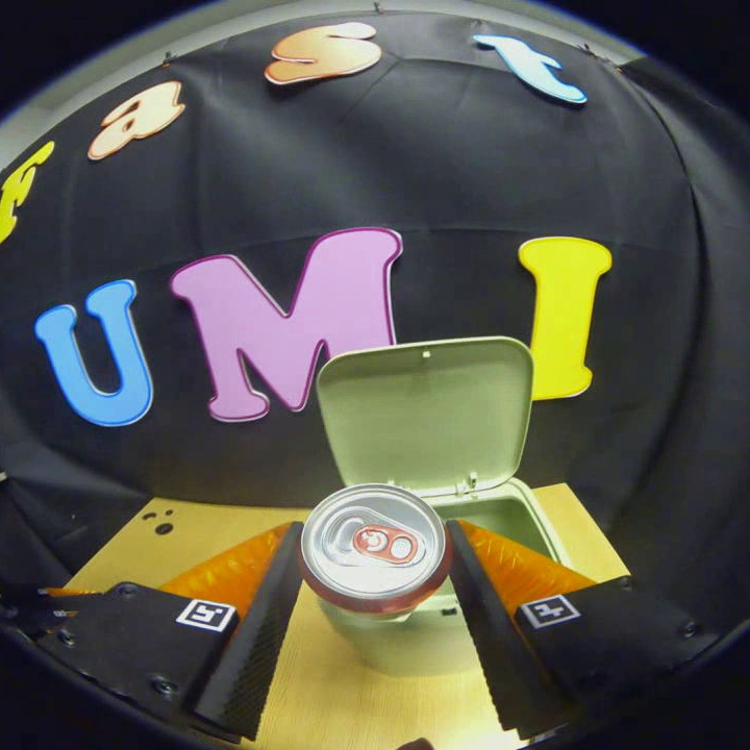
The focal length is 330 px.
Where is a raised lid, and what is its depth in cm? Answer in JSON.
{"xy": [425, 411], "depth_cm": 29.9}
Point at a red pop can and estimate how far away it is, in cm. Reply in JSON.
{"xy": [376, 542], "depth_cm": 12.0}
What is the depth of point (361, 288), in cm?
43.1
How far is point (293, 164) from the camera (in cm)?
35.6
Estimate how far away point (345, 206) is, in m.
0.383
